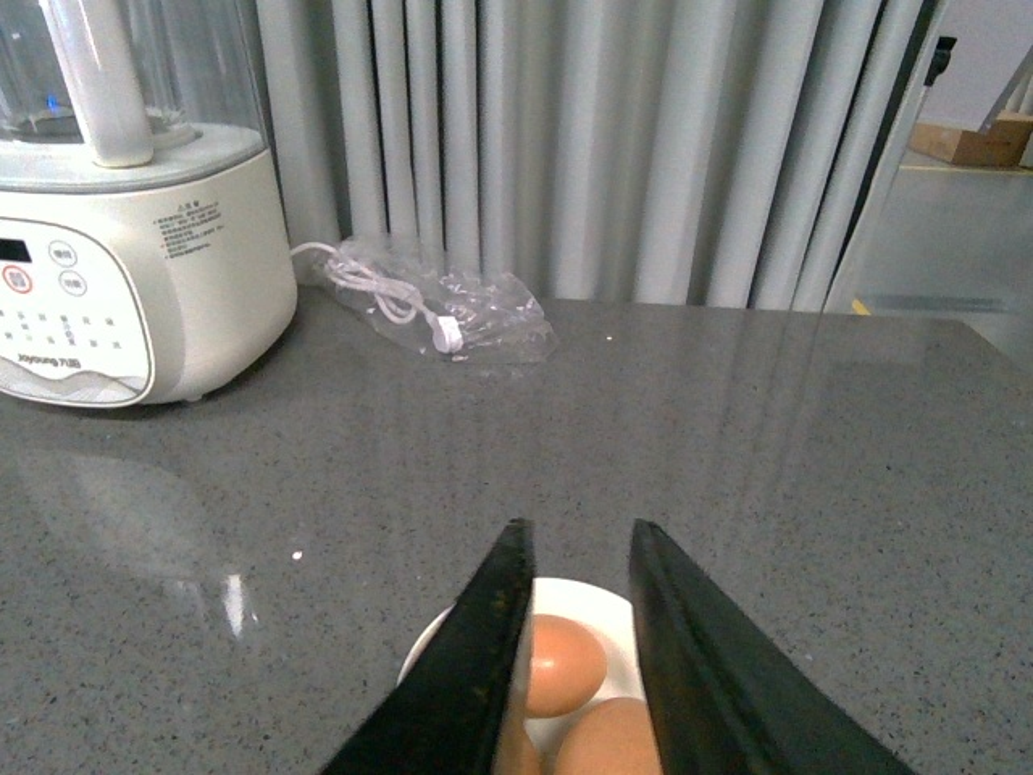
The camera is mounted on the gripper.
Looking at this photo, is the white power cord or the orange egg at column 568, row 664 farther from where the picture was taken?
The white power cord.

